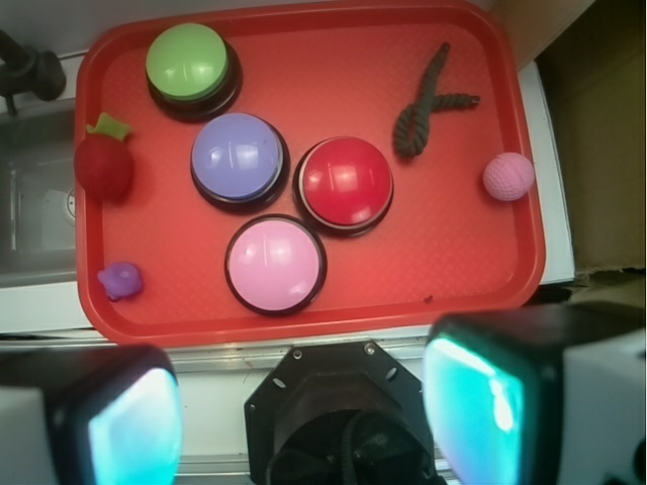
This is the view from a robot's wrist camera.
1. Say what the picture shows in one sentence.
The picture shows a robot gripper's view of a red tray with colourful round buttons and a few small toy-like items on it.
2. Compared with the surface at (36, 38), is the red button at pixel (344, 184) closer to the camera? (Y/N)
Y
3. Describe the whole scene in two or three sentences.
A red tray holds four round, dome-topped buttons in green, purple, red and pink, along with a dark knotted rope, a pink textured ball, a red object with a green top and a small purple item. The tray sits on a white surface with part of a grey sink at the left and a cardboard-like brown surface at the right. Two dark gripper fingers with glowing blue-green pads reach in from the bottom.
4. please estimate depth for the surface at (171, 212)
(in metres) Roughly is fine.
0.31 meters
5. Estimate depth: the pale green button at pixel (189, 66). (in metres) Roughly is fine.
0.29 meters
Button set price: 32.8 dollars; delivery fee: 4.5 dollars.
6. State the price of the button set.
The button set costs 32.8 dollars.
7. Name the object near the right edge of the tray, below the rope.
It is a pink ball with a textured surface.
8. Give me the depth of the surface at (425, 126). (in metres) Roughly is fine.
0.30 meters
